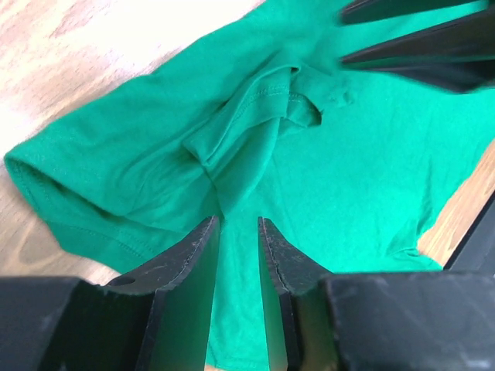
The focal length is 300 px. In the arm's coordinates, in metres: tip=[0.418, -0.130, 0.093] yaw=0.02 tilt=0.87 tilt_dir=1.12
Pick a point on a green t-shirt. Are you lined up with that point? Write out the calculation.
Green t-shirt: pixel (363, 178)
Where the gripper would land if lowered straight down: (195, 201)
Error right in the image ≈ 0.179 m
Error up in the image ≈ 0.005 m
Image right, in the arm's axes = (cos(yaw), sin(yaw)) = (cos(0.02), sin(0.02)) = (1.000, 0.020)
Image up, in the arm's axes = (-sin(yaw), cos(yaw)) = (-0.020, 1.000)
Move = error right · image right + error up · image up = 0.179 · (1.000, 0.020) + 0.005 · (-0.020, 1.000) = (0.179, 0.009) m
New position = tip + move = (0.418, -0.130) + (0.179, 0.009) = (0.597, -0.121) m
Distance to move = √(0.179² + 0.009²) = 0.179 m
Lined up (within 0.02 m)? 0.179 ≥ 0.02, so no
